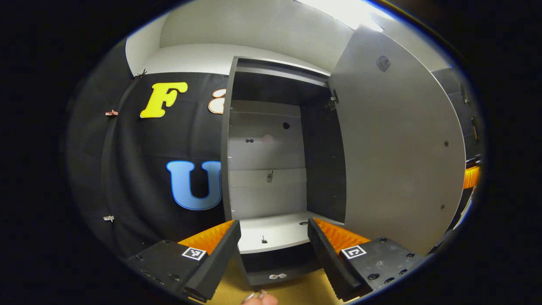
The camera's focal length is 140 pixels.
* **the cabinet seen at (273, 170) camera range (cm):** 61
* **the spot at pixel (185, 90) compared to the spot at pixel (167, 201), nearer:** spot at pixel (167, 201)
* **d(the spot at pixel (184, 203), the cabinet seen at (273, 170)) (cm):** 52
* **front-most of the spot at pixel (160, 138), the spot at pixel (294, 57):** spot at pixel (160, 138)
